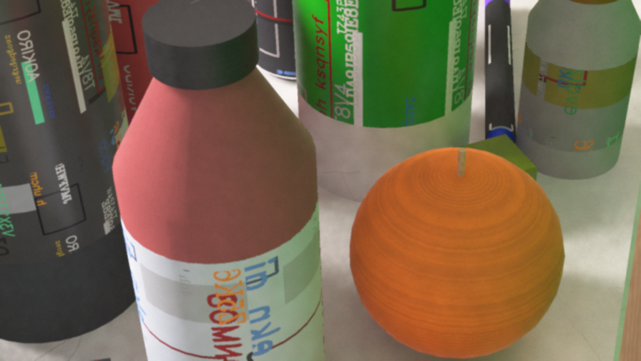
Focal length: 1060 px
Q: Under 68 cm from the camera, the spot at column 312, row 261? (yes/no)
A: Yes.
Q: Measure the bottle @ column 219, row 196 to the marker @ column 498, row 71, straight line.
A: I get 25.6 cm.
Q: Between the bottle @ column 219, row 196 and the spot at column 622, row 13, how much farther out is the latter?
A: by 13.9 cm
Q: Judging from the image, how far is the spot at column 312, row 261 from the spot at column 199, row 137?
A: 6.0 cm or so.
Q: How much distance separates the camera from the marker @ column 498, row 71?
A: I'd estimate 50.6 cm.
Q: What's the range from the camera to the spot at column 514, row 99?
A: That's 49.5 cm.
